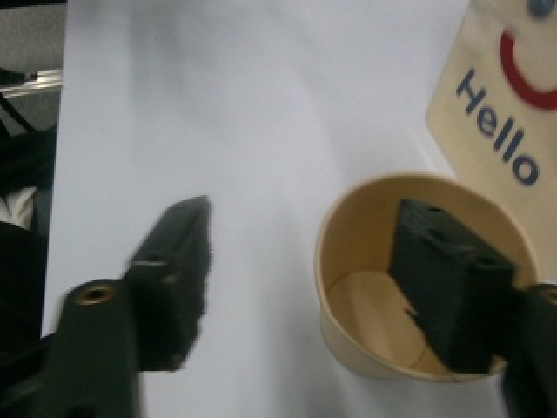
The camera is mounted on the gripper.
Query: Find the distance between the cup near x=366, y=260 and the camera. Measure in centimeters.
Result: 19.8
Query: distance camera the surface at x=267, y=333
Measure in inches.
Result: 7.5
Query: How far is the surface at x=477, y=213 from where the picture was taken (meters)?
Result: 0.135
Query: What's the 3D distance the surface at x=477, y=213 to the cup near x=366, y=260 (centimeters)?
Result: 7.2
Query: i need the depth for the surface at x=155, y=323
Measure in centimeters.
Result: 7.4
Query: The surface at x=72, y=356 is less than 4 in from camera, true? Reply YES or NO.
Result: YES
